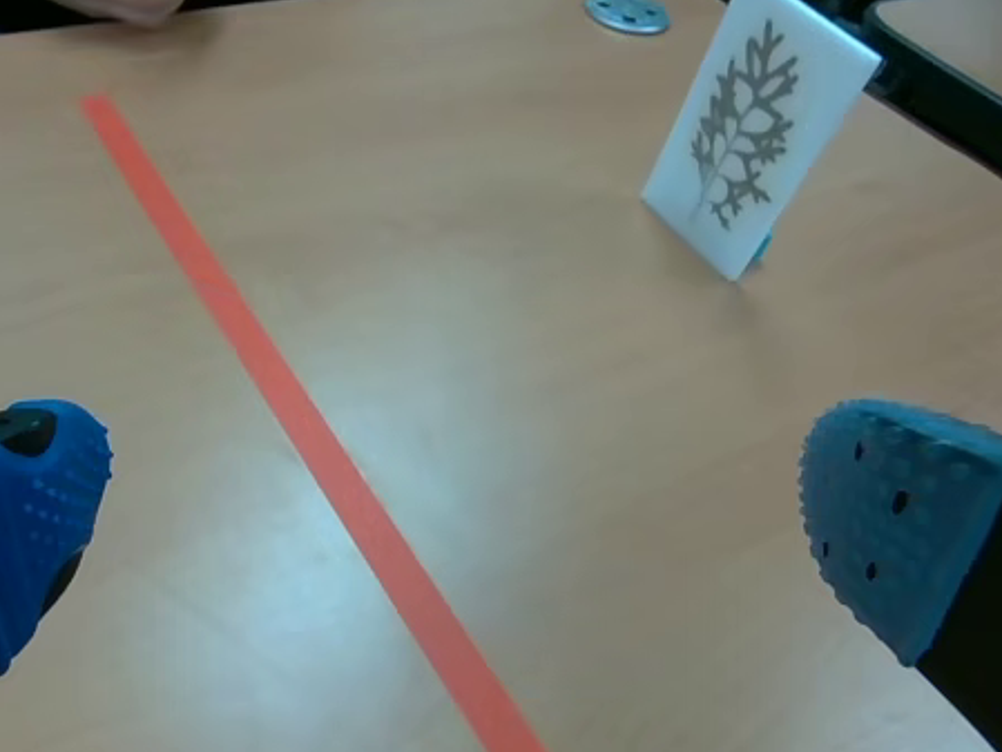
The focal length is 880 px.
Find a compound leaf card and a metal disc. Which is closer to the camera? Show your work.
Compound leaf card: at (750, 128), depth ≈ 47.8 cm
Metal disc: at (628, 10), depth ≈ 72.8 cm
Comparison: 47.8 < 72.8
Answer: compound leaf card
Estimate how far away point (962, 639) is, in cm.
8.8
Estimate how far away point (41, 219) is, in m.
0.470
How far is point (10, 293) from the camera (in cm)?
43.3
